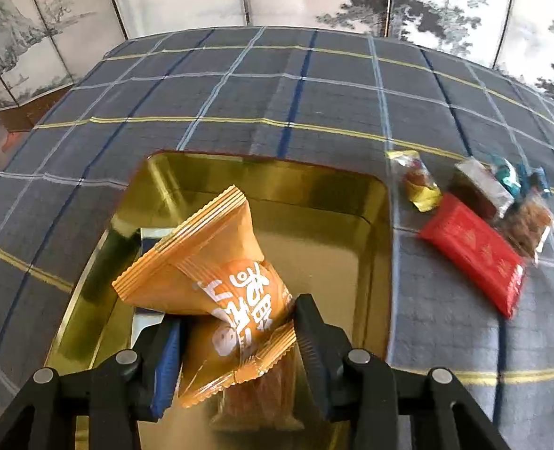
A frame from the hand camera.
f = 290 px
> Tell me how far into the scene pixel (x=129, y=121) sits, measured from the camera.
It's about 0.313 metres away.
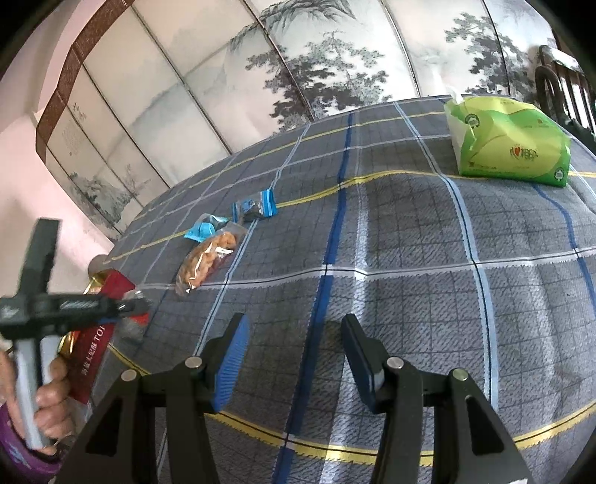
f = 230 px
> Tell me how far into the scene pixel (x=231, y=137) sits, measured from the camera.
It's about 1.019 metres away.
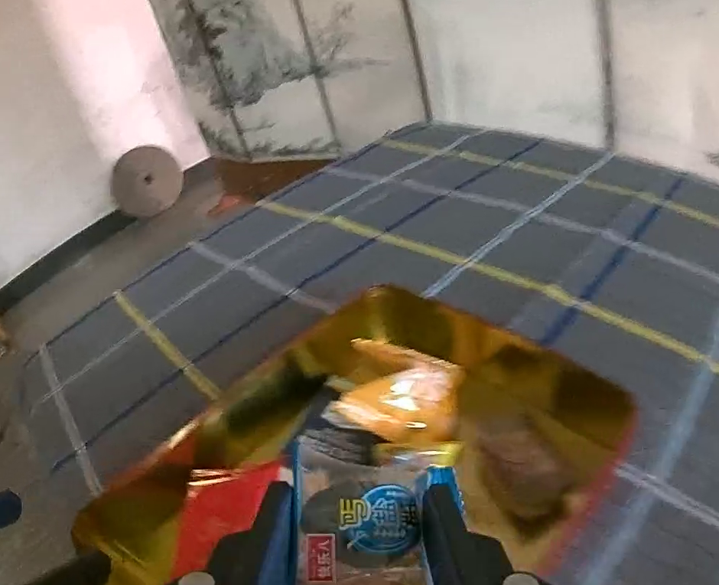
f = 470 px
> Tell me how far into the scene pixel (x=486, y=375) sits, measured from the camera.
It's about 0.264 metres away.
